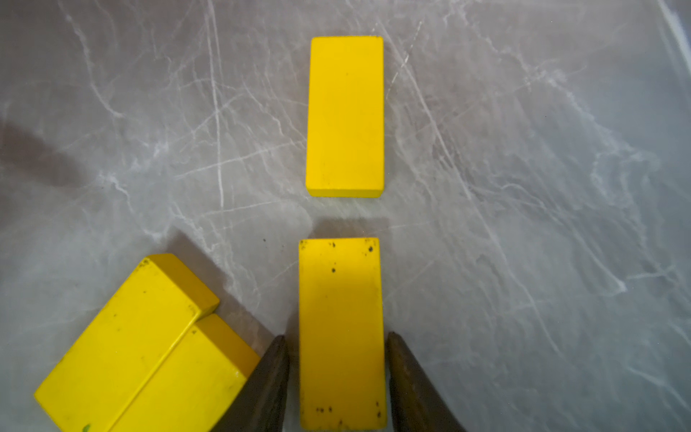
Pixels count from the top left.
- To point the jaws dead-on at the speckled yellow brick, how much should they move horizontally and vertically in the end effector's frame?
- right by 0.0in, up by 0.4in
